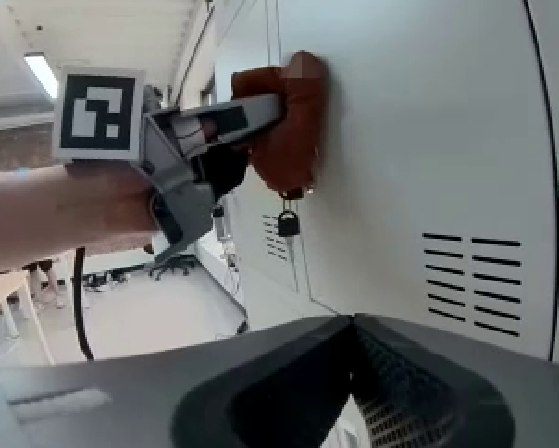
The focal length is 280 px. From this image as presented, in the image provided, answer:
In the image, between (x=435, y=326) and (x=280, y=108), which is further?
(x=280, y=108)

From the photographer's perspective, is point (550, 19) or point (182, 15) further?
point (182, 15)

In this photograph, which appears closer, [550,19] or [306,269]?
[550,19]

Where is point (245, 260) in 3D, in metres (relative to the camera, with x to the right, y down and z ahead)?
(-0.068, 0.071, 0.570)

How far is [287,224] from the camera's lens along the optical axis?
285 millimetres

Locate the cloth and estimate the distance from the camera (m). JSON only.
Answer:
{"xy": [289, 124], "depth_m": 0.238}

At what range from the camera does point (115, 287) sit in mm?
4156

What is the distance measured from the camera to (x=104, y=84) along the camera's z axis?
0.566 ft

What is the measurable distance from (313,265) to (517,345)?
22.0cm

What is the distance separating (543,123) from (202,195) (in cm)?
24.6

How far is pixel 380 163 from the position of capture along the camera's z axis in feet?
0.630

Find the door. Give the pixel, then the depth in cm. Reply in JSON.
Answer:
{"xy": [406, 78], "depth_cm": 15.2}

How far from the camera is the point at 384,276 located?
8.45 inches

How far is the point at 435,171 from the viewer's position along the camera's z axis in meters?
0.150

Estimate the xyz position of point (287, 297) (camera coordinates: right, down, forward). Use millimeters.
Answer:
(10, 106, 409)

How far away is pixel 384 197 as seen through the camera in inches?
7.73

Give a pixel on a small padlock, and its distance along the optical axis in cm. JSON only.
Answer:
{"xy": [287, 221], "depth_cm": 28.4}

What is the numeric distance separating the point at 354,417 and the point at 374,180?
298mm

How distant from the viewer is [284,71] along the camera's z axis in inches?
9.30

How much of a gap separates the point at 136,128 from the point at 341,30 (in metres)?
0.179
